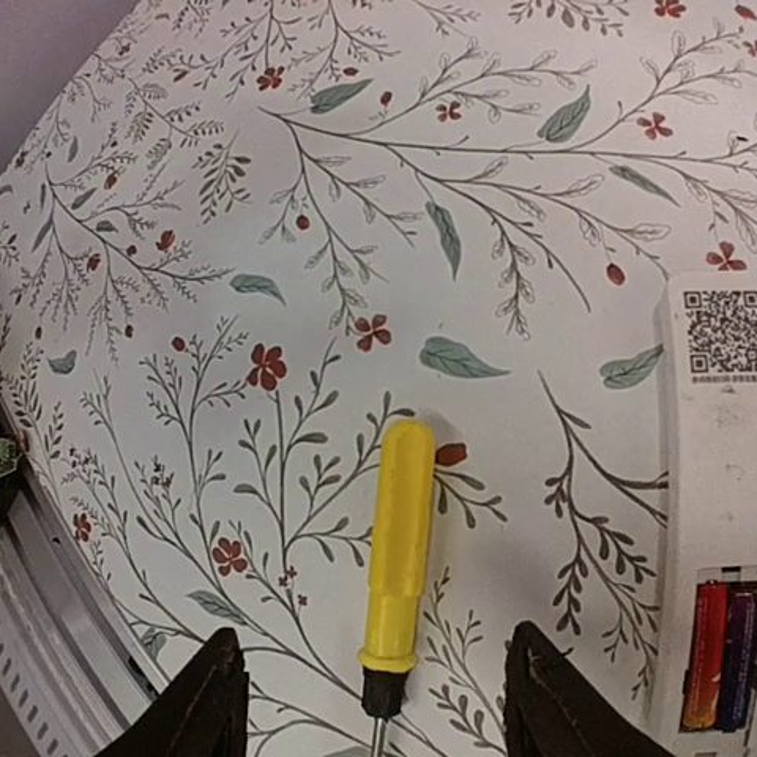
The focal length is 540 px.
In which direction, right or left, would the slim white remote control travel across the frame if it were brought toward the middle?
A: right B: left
B
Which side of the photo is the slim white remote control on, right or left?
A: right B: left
A
